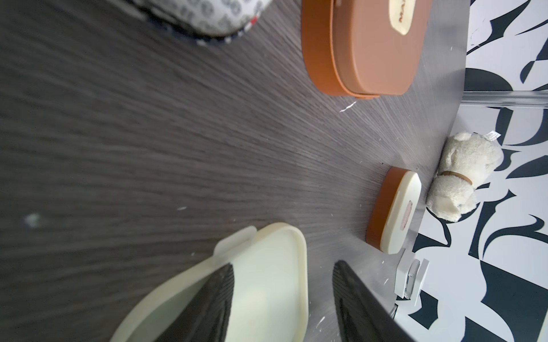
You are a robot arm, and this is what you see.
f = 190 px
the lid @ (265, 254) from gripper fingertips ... 1.9 cm
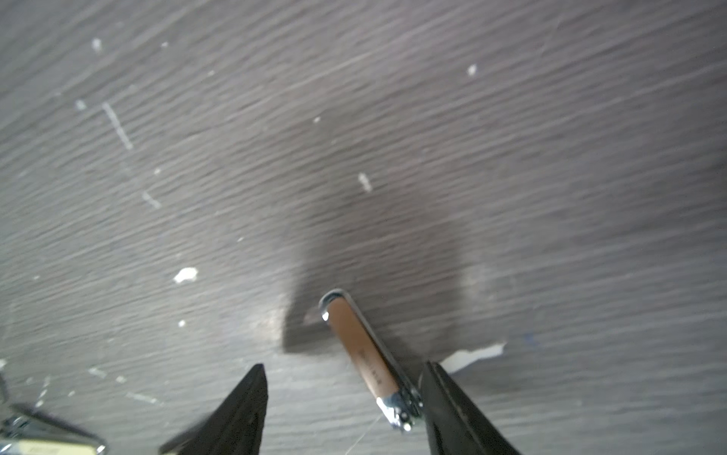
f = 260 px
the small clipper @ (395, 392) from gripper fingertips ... 1.6 cm
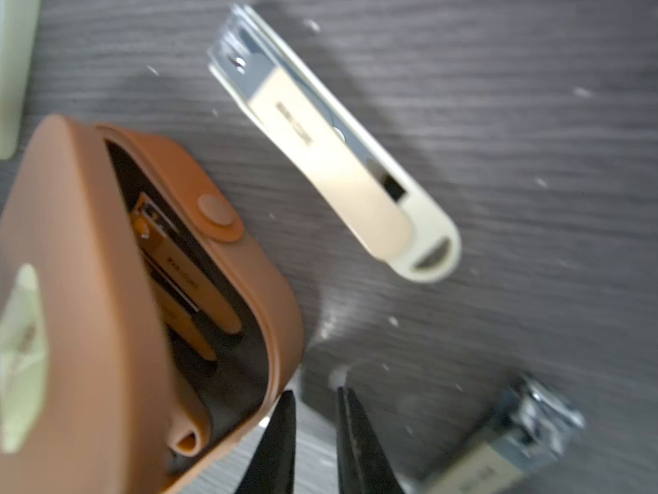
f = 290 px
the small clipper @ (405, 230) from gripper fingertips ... 6.0 cm
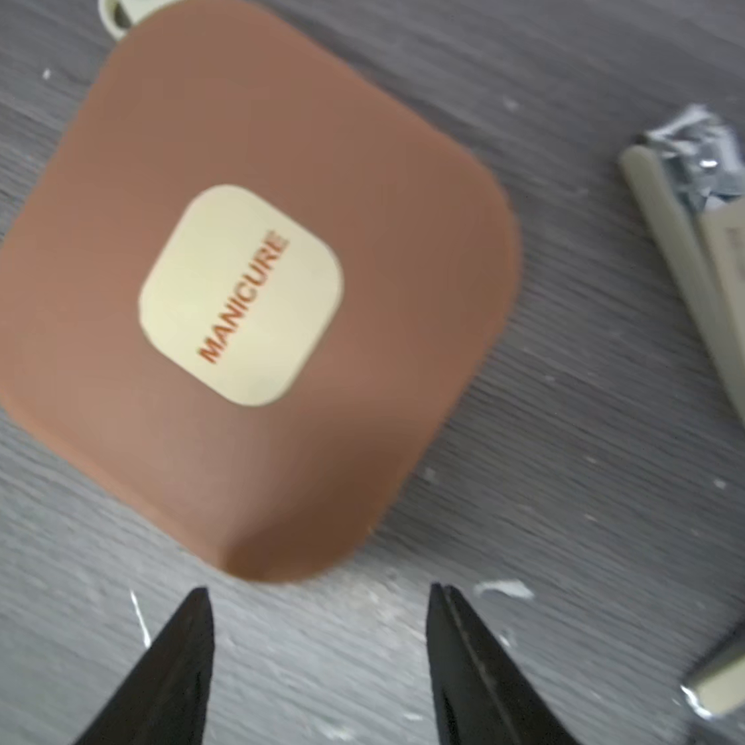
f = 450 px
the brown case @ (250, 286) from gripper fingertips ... 6.6 cm
